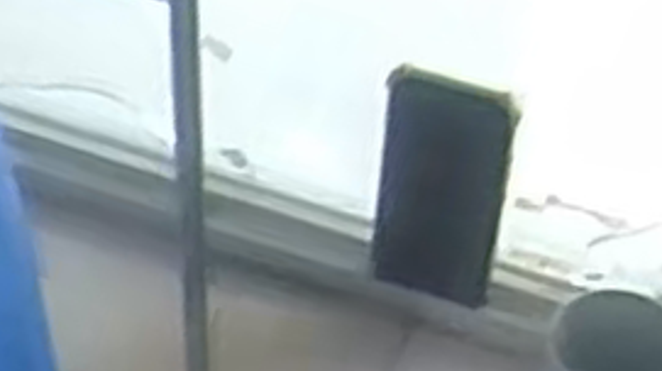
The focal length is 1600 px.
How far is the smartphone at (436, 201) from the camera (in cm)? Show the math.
Edges: (459, 79), (421, 293)
Actual size across the line of sight ≈ 12.8 cm
Apparent size = √((459 − 421)² + (293 − 79)²) = 217 px
Depth = focal length × actual size / apparent size = 1600 × 12.8 / 217 = 94.4 cm
